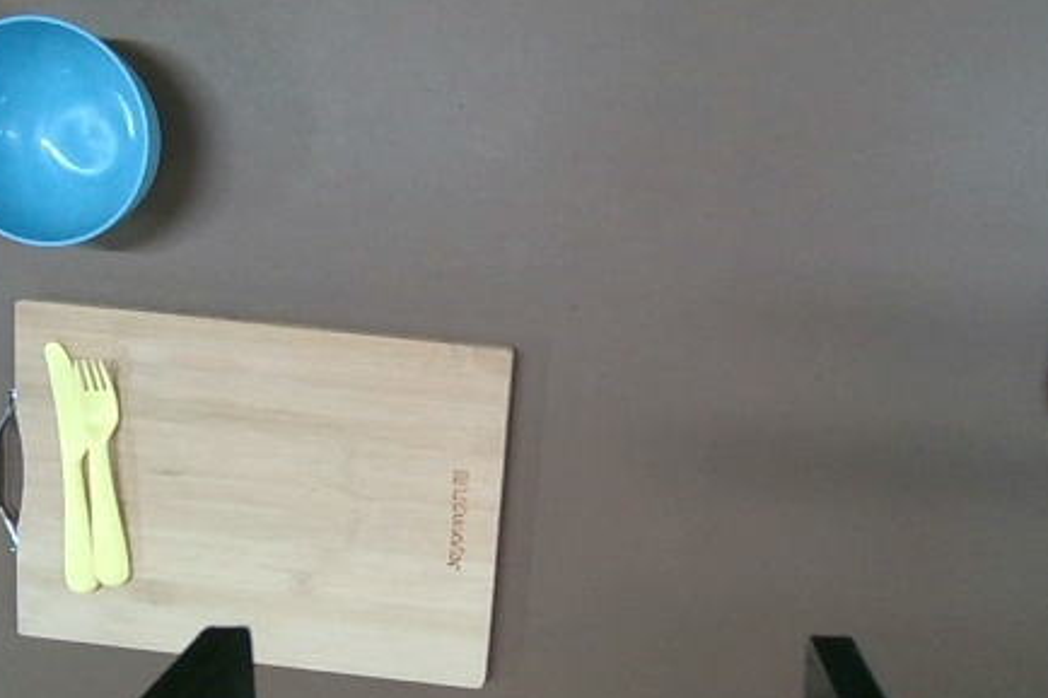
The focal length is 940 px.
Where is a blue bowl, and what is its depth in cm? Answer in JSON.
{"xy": [42, 124], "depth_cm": 58.8}
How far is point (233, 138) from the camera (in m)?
0.604
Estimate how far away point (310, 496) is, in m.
0.626
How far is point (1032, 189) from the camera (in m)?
0.594
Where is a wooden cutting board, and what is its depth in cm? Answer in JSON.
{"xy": [310, 474], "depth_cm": 62.4}
